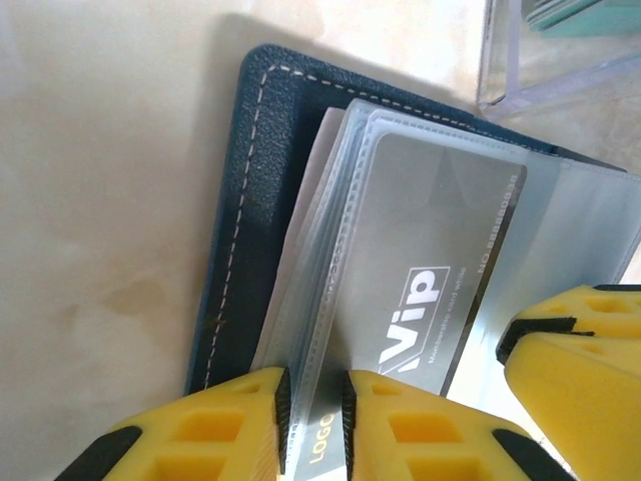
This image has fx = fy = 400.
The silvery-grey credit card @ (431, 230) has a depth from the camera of 90 mm.
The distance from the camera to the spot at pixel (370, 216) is 79 mm.
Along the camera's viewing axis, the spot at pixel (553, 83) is 91 mm out.
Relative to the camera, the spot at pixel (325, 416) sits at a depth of 95 mm.
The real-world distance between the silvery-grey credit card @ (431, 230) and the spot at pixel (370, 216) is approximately 19 mm.
